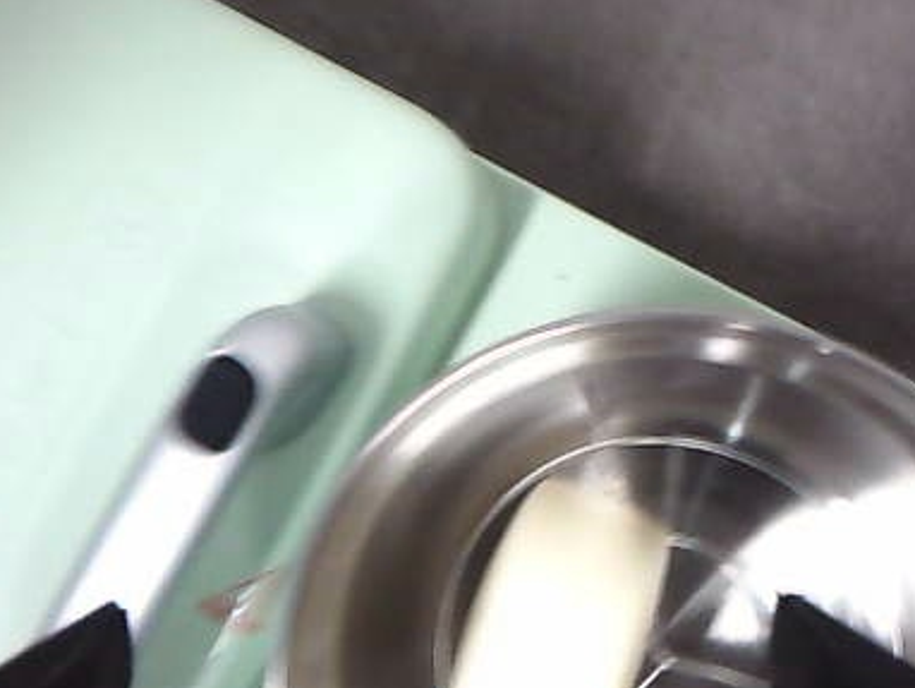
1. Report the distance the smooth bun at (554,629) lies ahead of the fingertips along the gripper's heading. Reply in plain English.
Approx. 76 mm.
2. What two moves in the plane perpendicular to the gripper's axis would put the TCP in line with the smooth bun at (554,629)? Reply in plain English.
Move 20 mm to the right and 51 mm down.
